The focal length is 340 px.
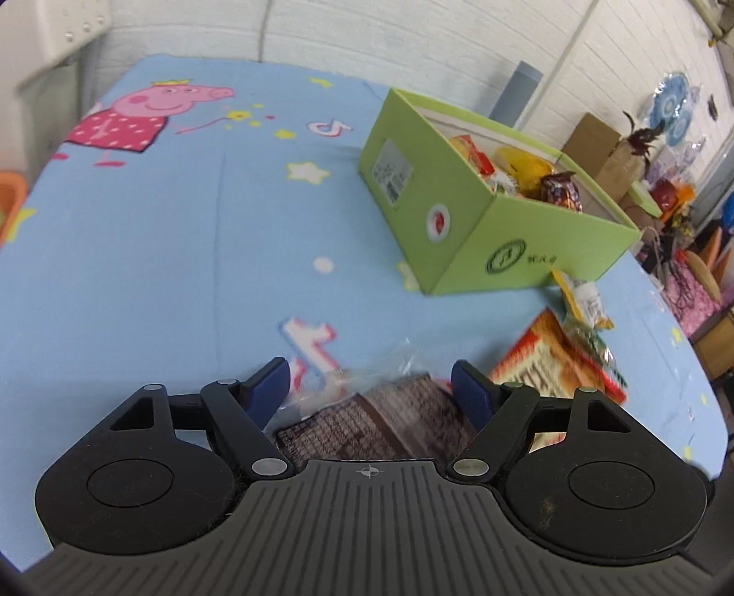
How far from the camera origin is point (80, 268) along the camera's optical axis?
0.485 ft

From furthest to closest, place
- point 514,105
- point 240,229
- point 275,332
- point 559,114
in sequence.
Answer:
point 559,114
point 514,105
point 240,229
point 275,332

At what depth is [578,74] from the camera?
673mm

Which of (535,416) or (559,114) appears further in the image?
(559,114)

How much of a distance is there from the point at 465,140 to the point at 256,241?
0.206 meters

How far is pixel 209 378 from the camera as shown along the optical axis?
147 mm

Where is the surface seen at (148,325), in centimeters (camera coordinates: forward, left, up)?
(14.9, 11.8, -2.0)

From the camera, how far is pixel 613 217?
33.8cm

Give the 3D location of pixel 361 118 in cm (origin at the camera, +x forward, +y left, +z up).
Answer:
(43.0, 1.8, 23.3)

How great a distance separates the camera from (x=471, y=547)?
0.133 ft

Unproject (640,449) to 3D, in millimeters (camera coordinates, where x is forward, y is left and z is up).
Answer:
(54, -61, -37)

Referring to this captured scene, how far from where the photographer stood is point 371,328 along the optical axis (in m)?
0.203

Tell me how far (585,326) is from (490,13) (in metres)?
0.675

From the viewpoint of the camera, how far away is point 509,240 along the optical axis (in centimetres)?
21.8

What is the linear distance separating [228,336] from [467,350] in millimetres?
149

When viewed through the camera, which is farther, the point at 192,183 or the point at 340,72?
the point at 340,72

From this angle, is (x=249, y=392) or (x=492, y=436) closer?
(x=492, y=436)

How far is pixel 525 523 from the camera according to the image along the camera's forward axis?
0.044 m

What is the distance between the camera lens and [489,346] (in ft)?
0.753

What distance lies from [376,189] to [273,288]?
14.2 cm

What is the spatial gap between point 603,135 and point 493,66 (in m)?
0.418

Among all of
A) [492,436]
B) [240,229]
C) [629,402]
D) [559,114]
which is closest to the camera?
[492,436]

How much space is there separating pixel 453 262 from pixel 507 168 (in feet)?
0.686
